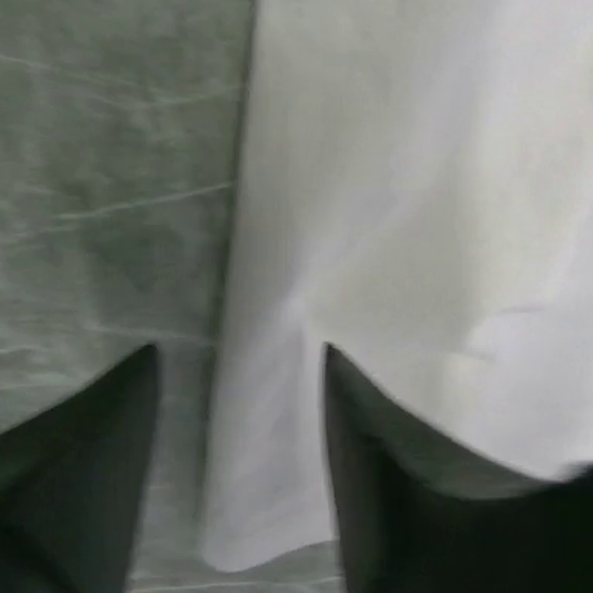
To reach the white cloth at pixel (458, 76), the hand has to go right.
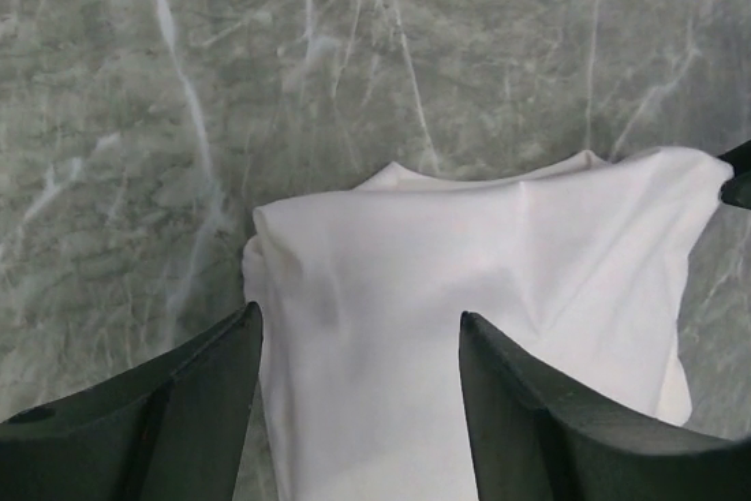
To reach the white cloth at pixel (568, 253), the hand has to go right.
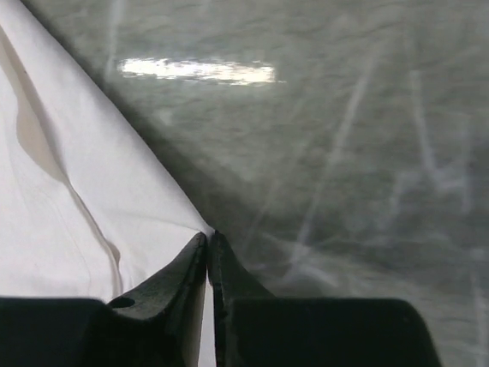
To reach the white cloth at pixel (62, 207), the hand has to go left.
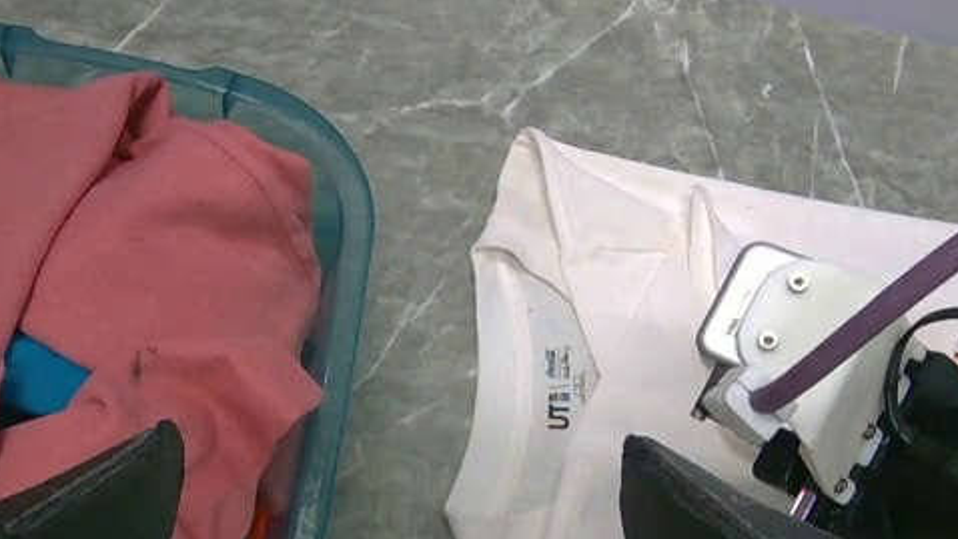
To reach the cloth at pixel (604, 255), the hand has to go right.
